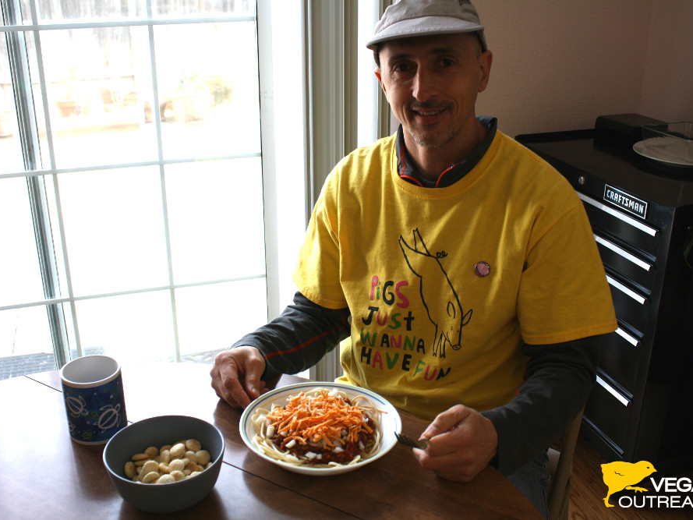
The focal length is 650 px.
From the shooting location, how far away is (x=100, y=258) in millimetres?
2257

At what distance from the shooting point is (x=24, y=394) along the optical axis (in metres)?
1.20

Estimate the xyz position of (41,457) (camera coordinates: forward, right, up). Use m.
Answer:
(1.03, -0.48, -0.31)

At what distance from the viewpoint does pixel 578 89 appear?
8.03ft

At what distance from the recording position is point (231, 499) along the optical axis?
93 cm

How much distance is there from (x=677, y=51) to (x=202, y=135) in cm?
173

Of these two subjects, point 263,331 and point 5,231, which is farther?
point 5,231

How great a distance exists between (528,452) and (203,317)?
1617mm

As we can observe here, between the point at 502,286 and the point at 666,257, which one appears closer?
the point at 502,286

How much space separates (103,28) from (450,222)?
1344mm

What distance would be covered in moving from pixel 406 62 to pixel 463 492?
0.82 metres

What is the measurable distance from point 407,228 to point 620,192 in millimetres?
852

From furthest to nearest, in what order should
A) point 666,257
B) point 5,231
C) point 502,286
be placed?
point 5,231
point 666,257
point 502,286

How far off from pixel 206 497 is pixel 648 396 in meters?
1.44

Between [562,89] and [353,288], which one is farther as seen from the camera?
[562,89]

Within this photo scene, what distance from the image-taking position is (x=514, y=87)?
235 cm

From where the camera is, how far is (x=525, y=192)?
4.05 ft

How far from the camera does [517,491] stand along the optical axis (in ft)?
3.14

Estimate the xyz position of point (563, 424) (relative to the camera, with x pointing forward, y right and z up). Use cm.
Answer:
(114, 38, -29)

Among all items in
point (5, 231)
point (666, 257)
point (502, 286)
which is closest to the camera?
point (502, 286)

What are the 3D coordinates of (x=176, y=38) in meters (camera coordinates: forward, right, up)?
(2.07, -0.54, 0.71)

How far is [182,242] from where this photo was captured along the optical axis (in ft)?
7.62

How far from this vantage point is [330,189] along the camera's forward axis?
56.8 inches
